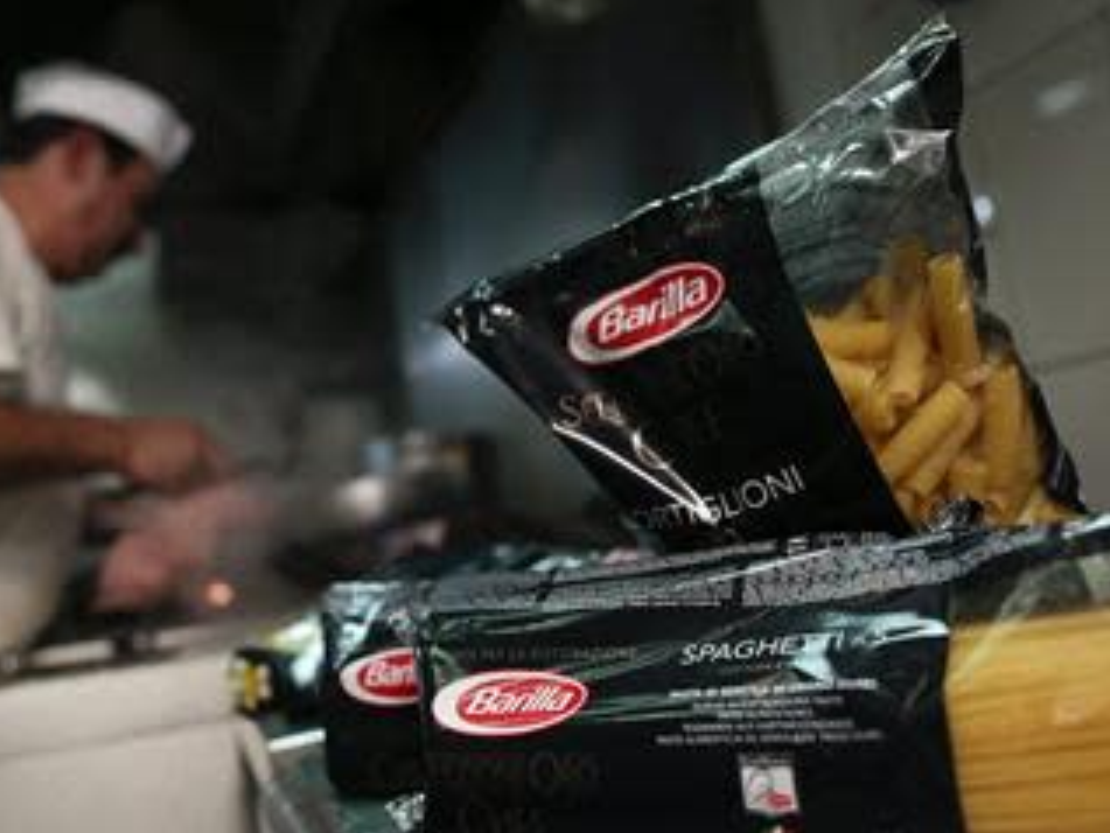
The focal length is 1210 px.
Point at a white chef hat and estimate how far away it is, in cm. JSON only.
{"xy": [106, 106], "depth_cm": 160.4}
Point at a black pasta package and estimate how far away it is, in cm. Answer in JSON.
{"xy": [793, 337], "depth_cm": 56.9}
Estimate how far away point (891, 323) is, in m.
0.597
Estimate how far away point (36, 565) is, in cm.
145.3
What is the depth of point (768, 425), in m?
0.579
